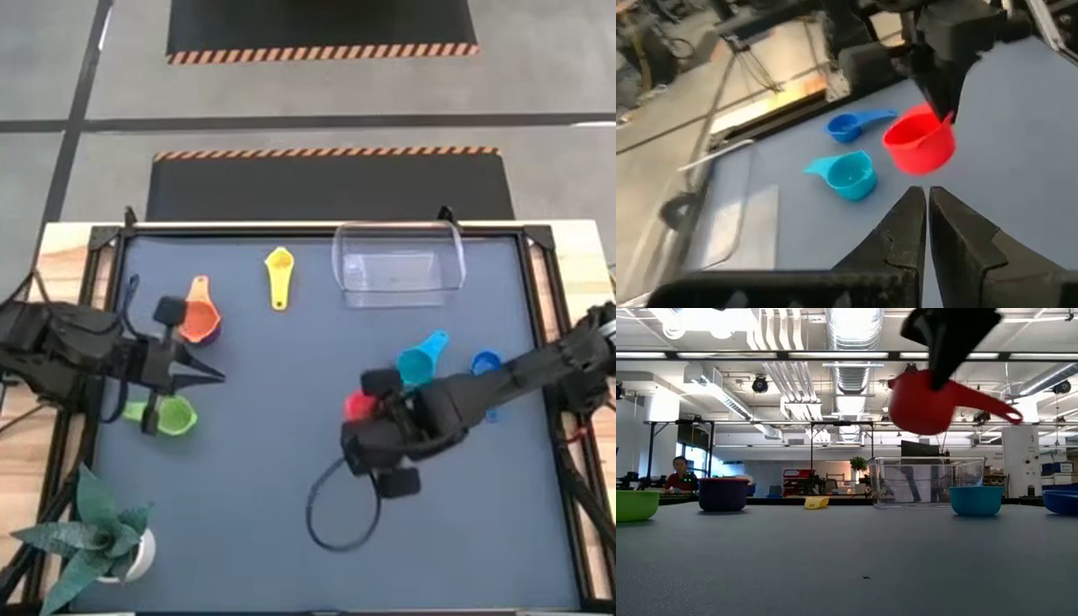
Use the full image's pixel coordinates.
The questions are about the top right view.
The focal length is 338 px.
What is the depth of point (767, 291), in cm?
3.5
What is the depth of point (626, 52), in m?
3.818
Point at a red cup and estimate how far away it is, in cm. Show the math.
Position in the image: (920, 143)
Edge pixels: (892, 157), (951, 122)
Size in the image = √((951 - 892)² + (157 - 122)²) = 69 px
Actual size ≈ 7.0 cm
Distance from the camera = focal length × actual size / size in the image = 338 × 7.0 / 69 = 34.3 cm
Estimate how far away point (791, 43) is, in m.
3.635
